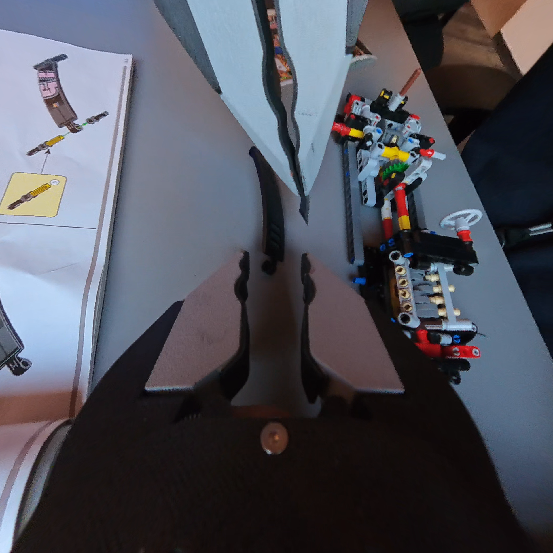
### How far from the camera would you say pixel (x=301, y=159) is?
12.0 cm

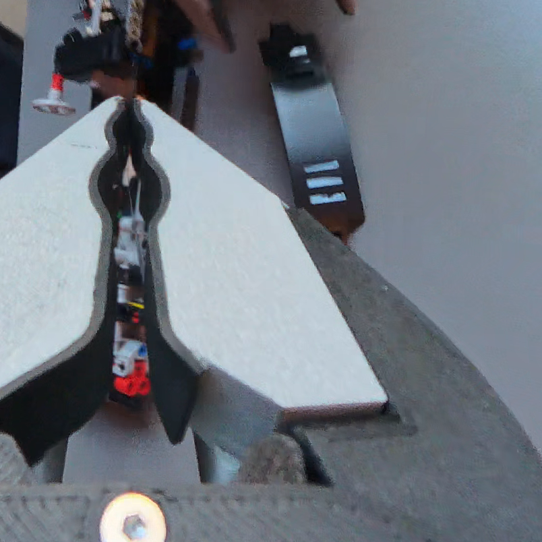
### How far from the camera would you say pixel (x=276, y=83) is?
22.0 cm

